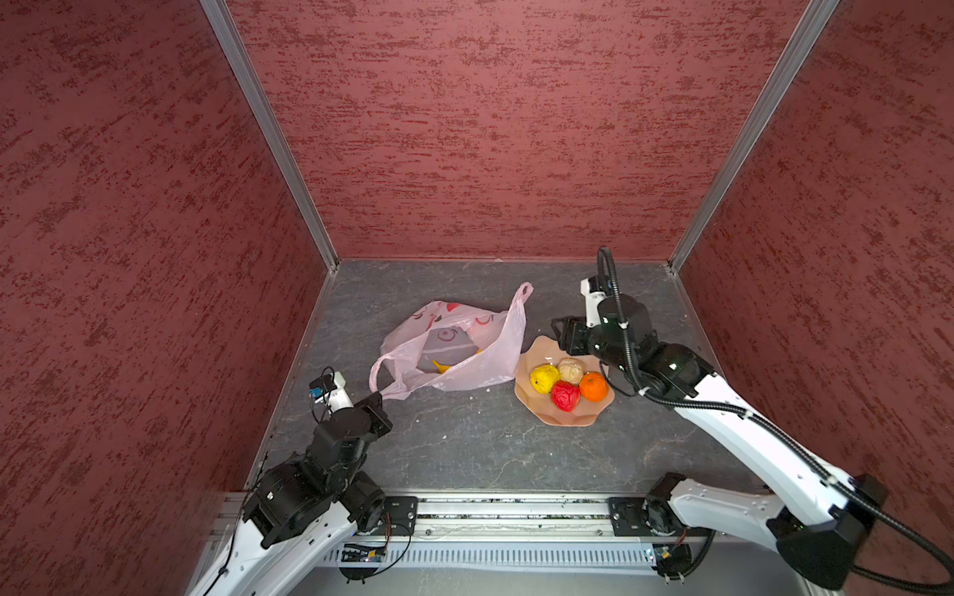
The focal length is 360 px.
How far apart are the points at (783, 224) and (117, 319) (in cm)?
128.1
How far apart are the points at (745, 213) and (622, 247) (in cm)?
35.6
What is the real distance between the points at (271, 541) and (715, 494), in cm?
65.2
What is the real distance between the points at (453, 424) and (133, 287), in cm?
66.0
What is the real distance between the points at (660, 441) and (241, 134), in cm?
121.0
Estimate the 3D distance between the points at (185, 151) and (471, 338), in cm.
71.7
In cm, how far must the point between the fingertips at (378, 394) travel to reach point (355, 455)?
20.4
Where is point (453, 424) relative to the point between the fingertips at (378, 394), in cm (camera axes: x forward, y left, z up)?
16.6, -13.4, -12.0
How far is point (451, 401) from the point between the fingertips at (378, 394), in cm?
24.7
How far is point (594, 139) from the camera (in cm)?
93.1
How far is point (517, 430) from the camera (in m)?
0.88
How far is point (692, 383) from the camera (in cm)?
48.2
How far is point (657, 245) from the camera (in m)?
1.23
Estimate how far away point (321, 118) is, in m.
0.90
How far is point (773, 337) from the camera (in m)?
0.85
